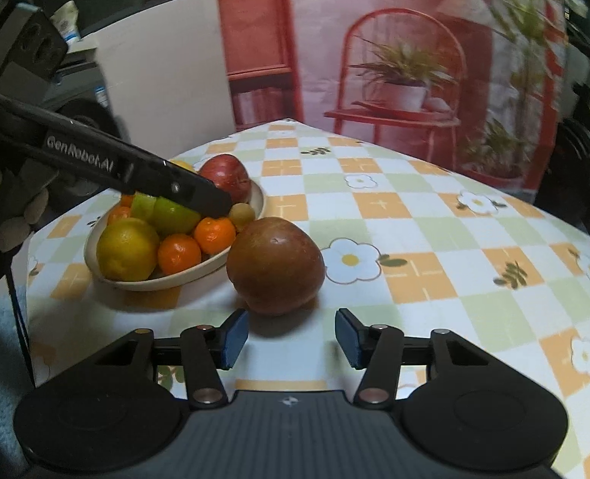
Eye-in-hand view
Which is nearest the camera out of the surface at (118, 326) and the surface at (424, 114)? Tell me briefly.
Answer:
The surface at (118, 326) is closest.
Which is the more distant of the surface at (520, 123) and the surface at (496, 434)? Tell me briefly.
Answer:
The surface at (520, 123) is farther.
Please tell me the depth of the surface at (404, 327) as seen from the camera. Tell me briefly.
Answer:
The surface at (404, 327) sits about 17.6 centimetres away.
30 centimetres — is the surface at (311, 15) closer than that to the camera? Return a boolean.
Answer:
False
